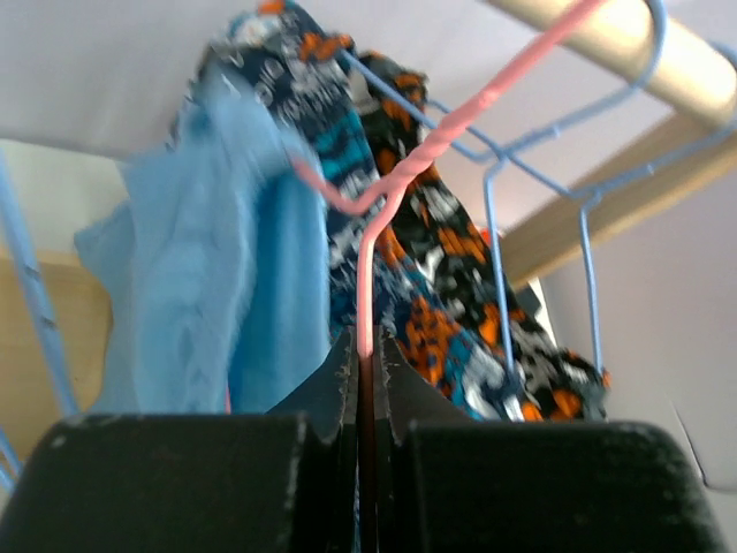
Need the farther of the surface at column 17, row 406 and the surface at column 473, row 365 from the camera. Reply in plain English.
For the surface at column 17, row 406 versus the surface at column 473, row 365, the deeper object is the surface at column 17, row 406.
The surface at column 458, row 221 — depth in millimetres? Reply in plain English.
From the viewpoint of this photo, the surface at column 458, row 221 is 364 millimeters away.
Need depth of the surface at column 340, row 224 from the camera. I need it in millimetres. Reply in plain English.
The surface at column 340, row 224 lies at roughly 334 millimeters from the camera.
